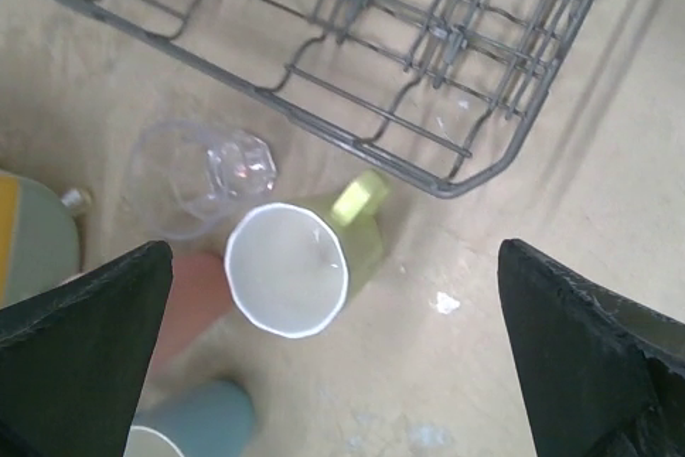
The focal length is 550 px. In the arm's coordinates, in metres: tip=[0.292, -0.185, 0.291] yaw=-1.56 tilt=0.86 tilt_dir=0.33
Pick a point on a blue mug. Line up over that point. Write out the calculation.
Blue mug: at (180, 444)
Going straight down, the gripper lands at: (451, 195)
Gap right in the image: about -0.188 m
Gap up in the image: about -0.182 m
Image right, in the arm's axes = (cos(yaw), sin(yaw)) = (cos(-1.56), sin(-1.56)) = (0.011, -1.000)
Image up, in the arm's axes = (-sin(yaw), cos(yaw)) = (1.000, 0.011)
Move = gap right * image right + gap up * image up = -0.188 * (0.011, -1.000) + (-0.182) * (1.000, 0.011) = (-0.184, 0.186) m
Target = tip + move = (0.292, -0.185) + (-0.184, 0.186) = (0.108, 0.001) m
Length of the move = sqrt((-0.184)^2 + 0.186^2) = 0.262 m
Lined up before moving (within 0.02 m)? 0.262 >= 0.02, so no
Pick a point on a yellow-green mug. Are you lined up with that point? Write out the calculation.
Yellow-green mug: at (292, 268)
Going straight down, the gripper lands at: (451, 195)
Gap right in the image: about -0.121 m
Gap up in the image: about -0.060 m
Image right, in the arm's axes = (cos(yaw), sin(yaw)) = (cos(-1.56), sin(-1.56)) = (0.011, -1.000)
Image up, in the arm's axes = (-sin(yaw), cos(yaw)) = (1.000, 0.011)
Move = gap right * image right + gap up * image up = -0.121 * (0.011, -1.000) + (-0.060) * (1.000, 0.011) = (-0.061, 0.120) m
Target = tip + move = (0.292, -0.185) + (-0.061, 0.120) = (0.231, -0.065) m
Length of the move = sqrt((-0.061)^2 + 0.120^2) = 0.135 m
Lined up (within 0.02 m)? 0.135 >= 0.02, so no
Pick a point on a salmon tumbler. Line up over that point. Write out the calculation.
Salmon tumbler: at (196, 289)
Going straight down, the gripper lands at: (451, 195)
Gap right in the image: about -0.201 m
Gap up in the image: about -0.082 m
Image right, in the arm's axes = (cos(yaw), sin(yaw)) = (cos(-1.56), sin(-1.56)) = (0.011, -1.000)
Image up, in the arm's axes = (-sin(yaw), cos(yaw)) = (1.000, 0.011)
Move = gap right * image right + gap up * image up = -0.201 * (0.011, -1.000) + (-0.082) * (1.000, 0.011) = (-0.084, 0.200) m
Target = tip + move = (0.292, -0.185) + (-0.084, 0.200) = (0.208, 0.015) m
Length of the move = sqrt((-0.084)^2 + 0.200^2) = 0.217 m
Lined up before moving (within 0.02 m)? 0.217 >= 0.02, so no
